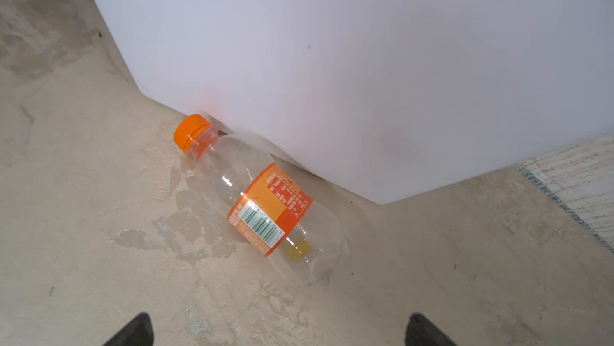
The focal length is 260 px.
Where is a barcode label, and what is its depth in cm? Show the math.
Location: (252, 215)
Edge pixels: (243, 207), (278, 241)
Size in pixels = √((278 - 243)² + (241 - 207)²) = 49 px
True size ≈ 3.3 cm
Distance from the camera = focal length · true size / size in pixels = 260 · 3.3 / 49 = 17.5 cm
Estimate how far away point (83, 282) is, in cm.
19.5
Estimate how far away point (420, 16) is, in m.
0.10
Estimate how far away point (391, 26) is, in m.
0.10
